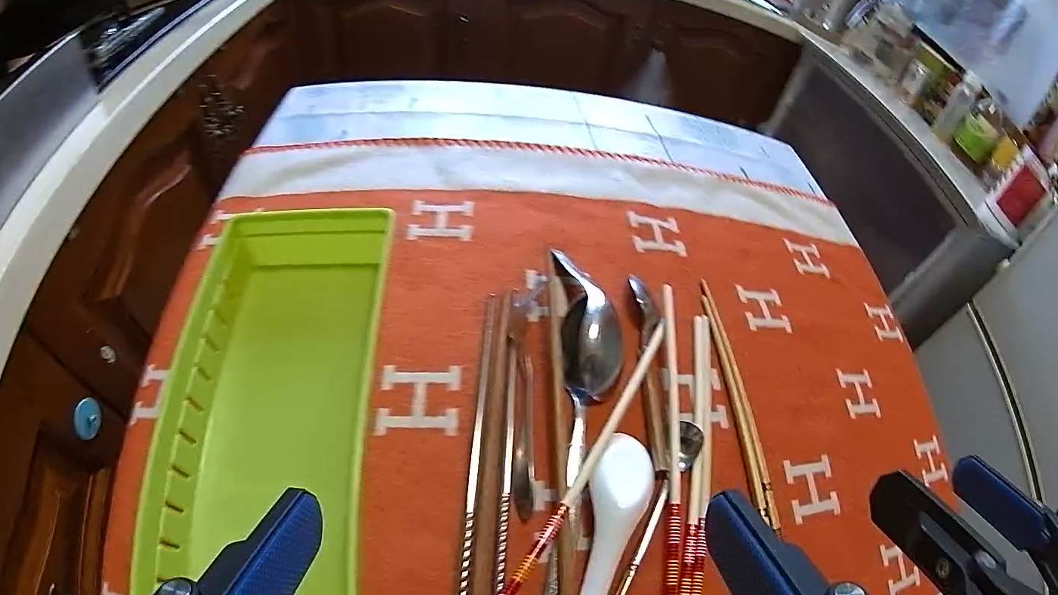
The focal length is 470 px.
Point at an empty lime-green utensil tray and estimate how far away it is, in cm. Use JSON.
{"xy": [285, 426], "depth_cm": 24.5}
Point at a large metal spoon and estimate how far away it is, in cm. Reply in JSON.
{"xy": [589, 350], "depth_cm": 27.3}
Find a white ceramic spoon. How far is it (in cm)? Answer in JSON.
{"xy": [612, 516], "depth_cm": 22.7}
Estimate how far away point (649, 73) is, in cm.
83.5
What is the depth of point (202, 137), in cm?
45.3
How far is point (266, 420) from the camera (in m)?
0.24
